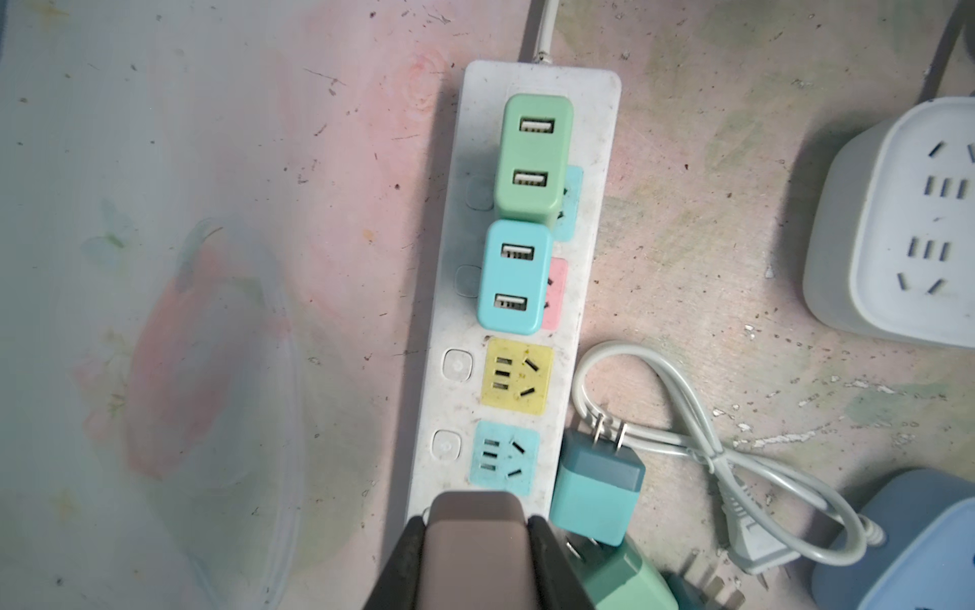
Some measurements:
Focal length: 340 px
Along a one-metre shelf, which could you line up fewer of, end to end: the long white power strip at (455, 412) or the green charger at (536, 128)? the long white power strip
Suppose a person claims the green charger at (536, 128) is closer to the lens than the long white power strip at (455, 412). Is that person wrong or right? right
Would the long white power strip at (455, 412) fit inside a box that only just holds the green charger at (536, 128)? no
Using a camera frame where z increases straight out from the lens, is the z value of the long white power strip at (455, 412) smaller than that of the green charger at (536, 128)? no
